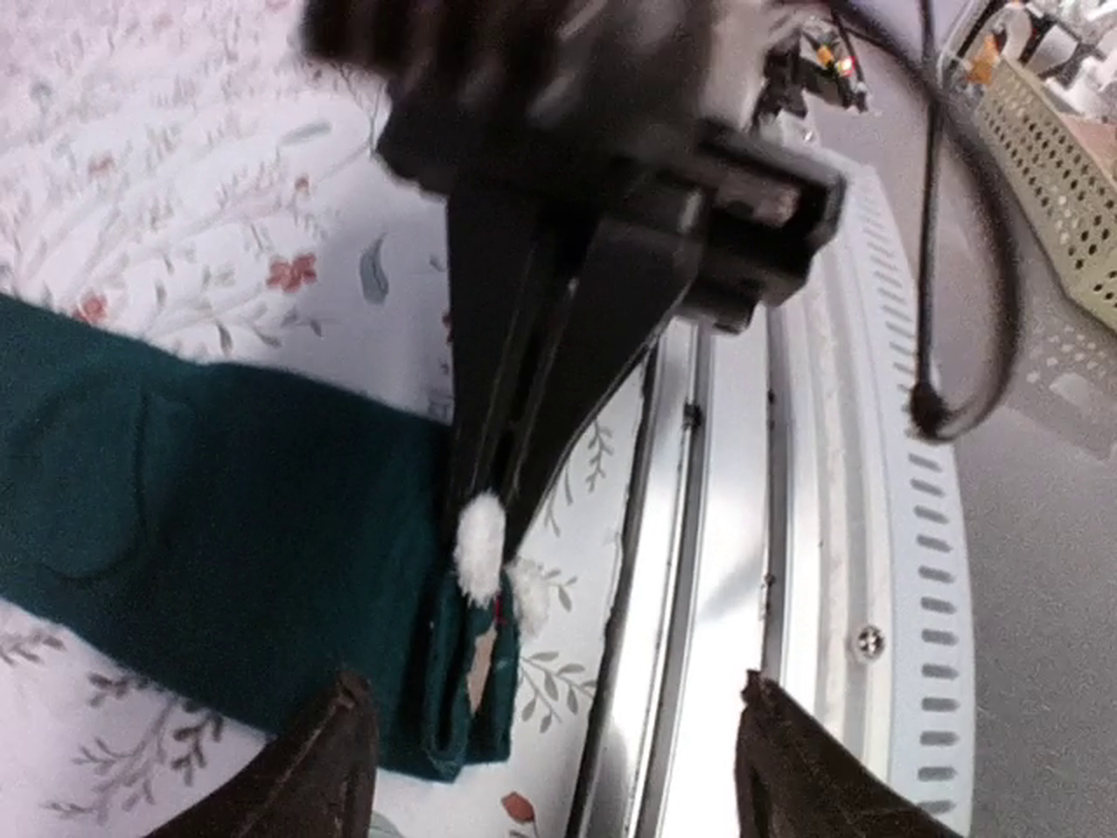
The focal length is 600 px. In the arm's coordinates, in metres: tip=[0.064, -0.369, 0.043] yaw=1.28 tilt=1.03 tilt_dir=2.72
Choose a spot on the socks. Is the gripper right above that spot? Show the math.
Socks: pixel (210, 524)
Going straight down, the gripper lands at: (518, 721)
Error right in the image ≈ -0.077 m
Error up in the image ≈ 0.037 m
Image right, in the arm's axes = (cos(yaw), sin(yaw)) = (cos(1.28), sin(1.28)) = (0.287, 0.958)
Image up, in the arm's axes = (-sin(yaw), cos(yaw)) = (-0.958, 0.287)
Move = error right × image right + error up × image up = -0.077 × (0.287, 0.958) + 0.037 × (-0.958, 0.287) = (-0.058, -0.063) m
Target = tip + move = (0.064, -0.369) + (-0.058, -0.063) = (0.006, -0.432) m
Length of the move = √((-0.058)² + (-0.063)²) = 0.086 m
Lined up (within 0.02 m)? 0.086 ≥ 0.02, so no
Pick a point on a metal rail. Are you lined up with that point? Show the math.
Metal rail: pixel (838, 524)
Going straight down, the gripper lands at: (518, 721)
Error right in the image ≈ 0.099 m
Error up in the image ≈ 0.055 m
Image right, in the arm's axes = (cos(yaw), sin(yaw)) = (cos(1.28), sin(1.28)) = (0.287, 0.958)
Image up, in the arm's axes = (-sin(yaw), cos(yaw)) = (-0.958, 0.287)
Move = error right × image right + error up × image up = 0.099 × (0.287, 0.958) + 0.055 × (-0.958, 0.287) = (-0.024, 0.111) m
Target = tip + move = (0.064, -0.369) + (-0.024, 0.111) = (0.040, -0.258) m
Length of the move = √((-0.024)² + 0.111²) = 0.114 m
Lined up (within 0.02 m)? 0.114 ≥ 0.02, so no
